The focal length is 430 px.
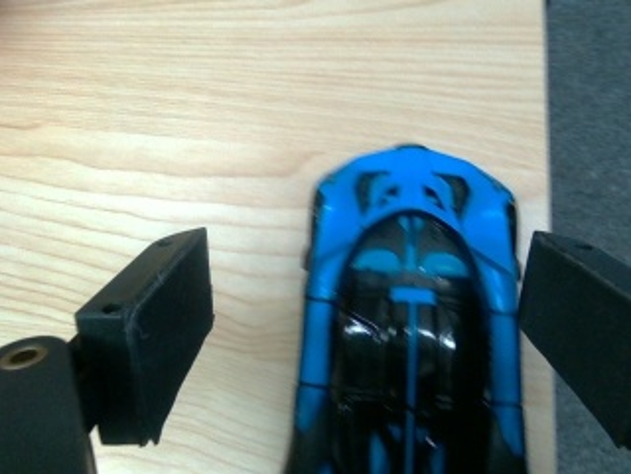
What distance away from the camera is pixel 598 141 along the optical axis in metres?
0.830

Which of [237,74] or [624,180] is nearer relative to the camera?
[237,74]

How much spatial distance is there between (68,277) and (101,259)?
0.57 inches

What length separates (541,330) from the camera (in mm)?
92

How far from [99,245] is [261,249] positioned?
67 millimetres

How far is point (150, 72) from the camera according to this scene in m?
0.207

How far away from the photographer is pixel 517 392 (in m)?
0.113

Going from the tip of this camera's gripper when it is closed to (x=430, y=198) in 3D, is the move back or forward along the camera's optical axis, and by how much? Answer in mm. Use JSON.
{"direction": "forward", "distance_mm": 19}

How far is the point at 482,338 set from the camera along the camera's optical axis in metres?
0.113

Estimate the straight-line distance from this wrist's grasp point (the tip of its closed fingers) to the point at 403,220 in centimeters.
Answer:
2.6

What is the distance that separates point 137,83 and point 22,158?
0.062 metres

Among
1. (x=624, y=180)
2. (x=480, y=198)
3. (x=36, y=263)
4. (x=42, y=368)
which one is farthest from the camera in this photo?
(x=624, y=180)

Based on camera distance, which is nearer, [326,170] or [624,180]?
[326,170]

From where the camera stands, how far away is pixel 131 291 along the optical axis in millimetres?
72

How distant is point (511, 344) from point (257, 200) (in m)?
0.108

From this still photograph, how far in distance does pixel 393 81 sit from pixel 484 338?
121mm

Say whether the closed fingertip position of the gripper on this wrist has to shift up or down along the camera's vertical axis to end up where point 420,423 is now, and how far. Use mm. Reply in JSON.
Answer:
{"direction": "down", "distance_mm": 42}

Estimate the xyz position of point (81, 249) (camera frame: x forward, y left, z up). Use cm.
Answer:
(17.4, 9.4, -0.5)

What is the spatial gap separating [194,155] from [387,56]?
0.097 meters

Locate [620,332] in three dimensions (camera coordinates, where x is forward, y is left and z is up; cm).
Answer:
(7.0, -5.1, -1.6)

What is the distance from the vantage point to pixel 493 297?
106 millimetres

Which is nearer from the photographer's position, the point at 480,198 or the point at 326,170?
the point at 480,198

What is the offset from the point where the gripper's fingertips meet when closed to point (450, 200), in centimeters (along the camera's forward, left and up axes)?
(1.9, -3.1, 1.8)

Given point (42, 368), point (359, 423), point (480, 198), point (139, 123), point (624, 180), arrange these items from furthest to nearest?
1. point (624, 180)
2. point (139, 123)
3. point (480, 198)
4. point (359, 423)
5. point (42, 368)

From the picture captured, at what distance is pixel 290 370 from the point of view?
14.6 centimetres

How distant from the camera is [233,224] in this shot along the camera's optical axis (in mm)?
170

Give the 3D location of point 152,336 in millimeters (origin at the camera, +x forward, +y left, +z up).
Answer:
(73, 28, -17)
